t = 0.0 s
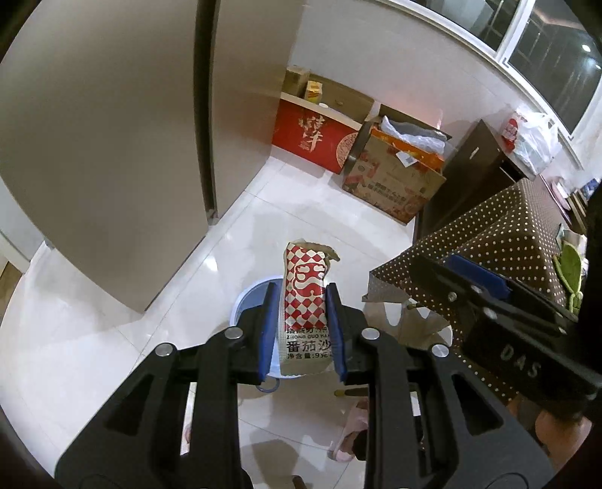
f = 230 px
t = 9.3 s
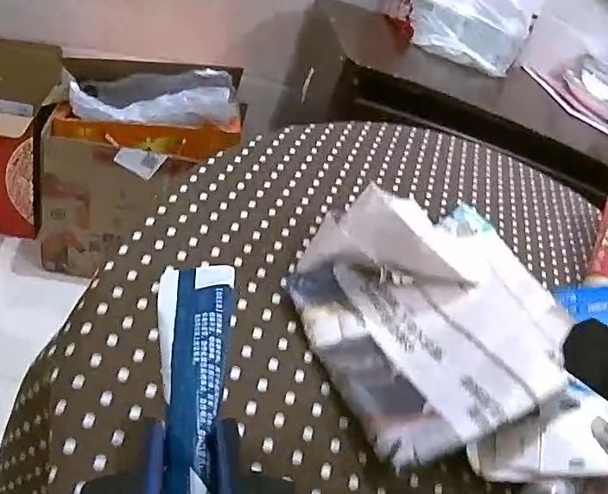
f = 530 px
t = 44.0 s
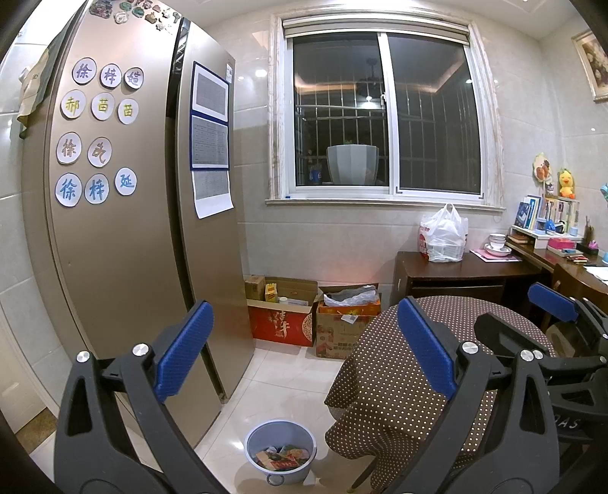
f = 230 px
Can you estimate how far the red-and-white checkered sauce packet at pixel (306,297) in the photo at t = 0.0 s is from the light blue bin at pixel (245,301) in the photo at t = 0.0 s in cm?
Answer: around 44.3 cm
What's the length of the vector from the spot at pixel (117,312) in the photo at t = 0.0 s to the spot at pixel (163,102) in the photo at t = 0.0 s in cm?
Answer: around 69.6 cm
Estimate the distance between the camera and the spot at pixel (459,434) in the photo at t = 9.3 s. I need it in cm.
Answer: around 18.3 cm
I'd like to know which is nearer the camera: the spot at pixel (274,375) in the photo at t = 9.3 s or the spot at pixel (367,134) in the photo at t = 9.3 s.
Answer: the spot at pixel (274,375) in the photo at t = 9.3 s
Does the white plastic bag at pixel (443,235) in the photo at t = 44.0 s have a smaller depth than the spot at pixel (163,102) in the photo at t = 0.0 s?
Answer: no
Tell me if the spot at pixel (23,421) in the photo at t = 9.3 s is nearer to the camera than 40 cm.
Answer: yes
